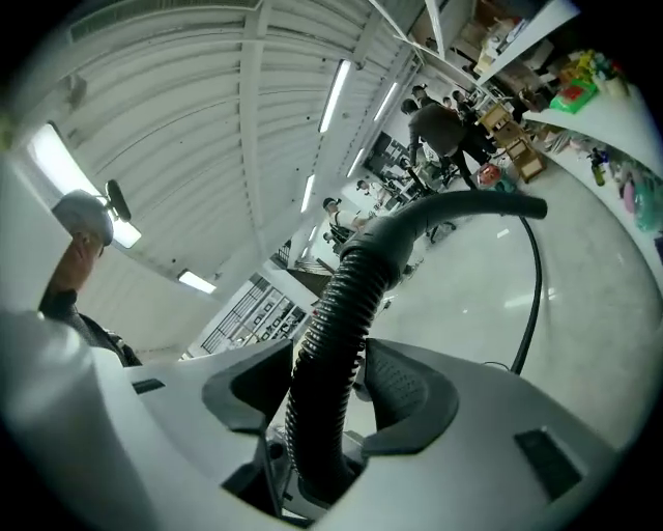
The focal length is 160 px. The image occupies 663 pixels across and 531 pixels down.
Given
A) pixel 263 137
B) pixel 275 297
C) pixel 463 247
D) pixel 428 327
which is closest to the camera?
pixel 428 327

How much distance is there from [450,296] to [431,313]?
0.803 ft

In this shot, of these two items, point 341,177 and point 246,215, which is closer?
point 246,215

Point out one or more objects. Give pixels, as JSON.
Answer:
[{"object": "hose", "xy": [337, 331]}]

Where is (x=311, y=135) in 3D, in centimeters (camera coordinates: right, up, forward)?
(-33.7, 264.1, 271.8)

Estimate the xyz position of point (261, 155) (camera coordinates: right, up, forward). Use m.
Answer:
(-1.067, 1.745, 2.139)

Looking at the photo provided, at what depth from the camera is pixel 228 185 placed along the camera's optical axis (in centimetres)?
201.2

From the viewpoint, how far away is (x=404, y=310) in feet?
5.754

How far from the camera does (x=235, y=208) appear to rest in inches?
98.24

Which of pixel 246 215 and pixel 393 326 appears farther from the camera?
pixel 246 215

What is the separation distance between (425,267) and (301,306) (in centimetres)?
339.9

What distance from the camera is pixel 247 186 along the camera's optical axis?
234.5 centimetres

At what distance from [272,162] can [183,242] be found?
2.015 meters

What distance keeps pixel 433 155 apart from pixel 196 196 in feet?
14.039

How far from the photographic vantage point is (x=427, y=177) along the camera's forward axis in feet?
10.006

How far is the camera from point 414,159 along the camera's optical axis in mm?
1699

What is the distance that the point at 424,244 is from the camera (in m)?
2.425

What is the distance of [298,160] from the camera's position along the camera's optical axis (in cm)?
306.1
